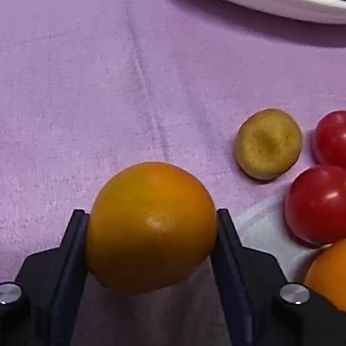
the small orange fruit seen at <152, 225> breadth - 4 cm
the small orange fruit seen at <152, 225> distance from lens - 10 cm
